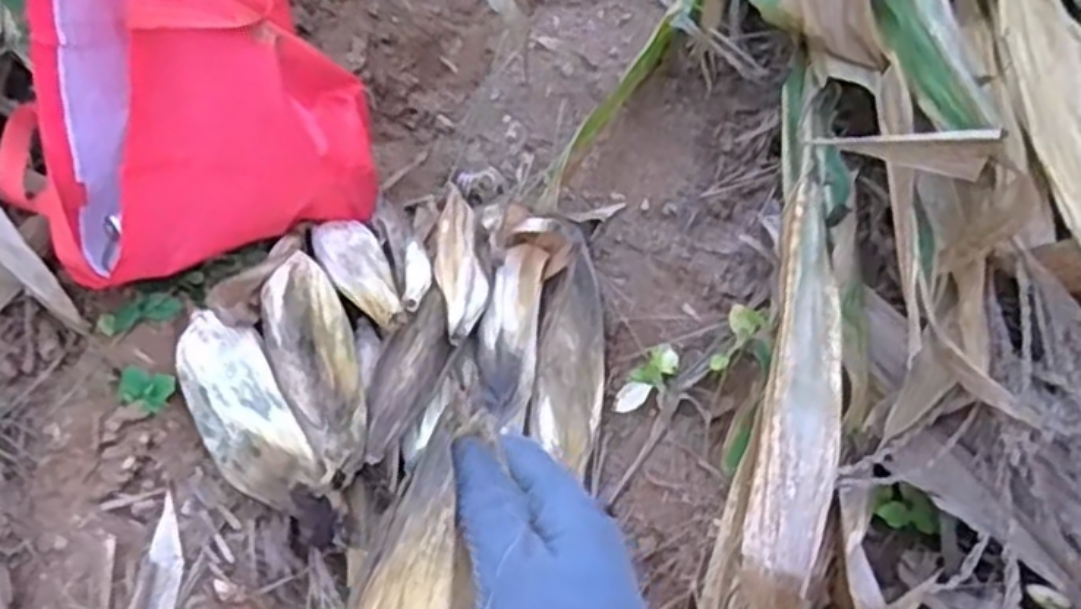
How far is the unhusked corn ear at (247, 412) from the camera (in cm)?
78.7
